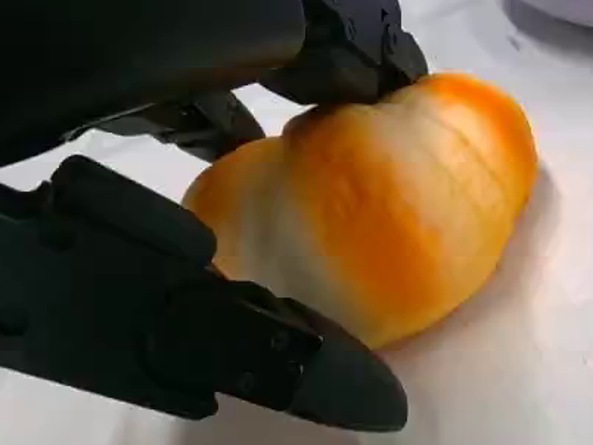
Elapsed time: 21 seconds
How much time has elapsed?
21 seconds have elapsed.
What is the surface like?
It is a plain white or very pale surface.
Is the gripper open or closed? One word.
Open
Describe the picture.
Black robotic fingers are around a golden-brown bread roll on a pale surface.
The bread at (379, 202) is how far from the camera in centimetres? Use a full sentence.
The range from the camera to the bread at (379, 202) is 12.7 cm.
